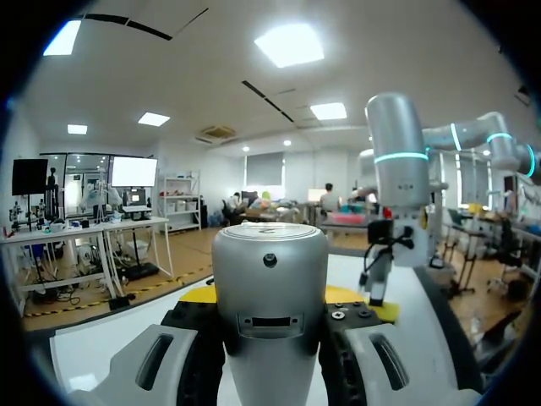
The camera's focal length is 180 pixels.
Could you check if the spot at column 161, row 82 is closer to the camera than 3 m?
Yes
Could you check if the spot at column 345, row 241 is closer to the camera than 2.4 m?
No
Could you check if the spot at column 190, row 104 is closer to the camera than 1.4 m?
No
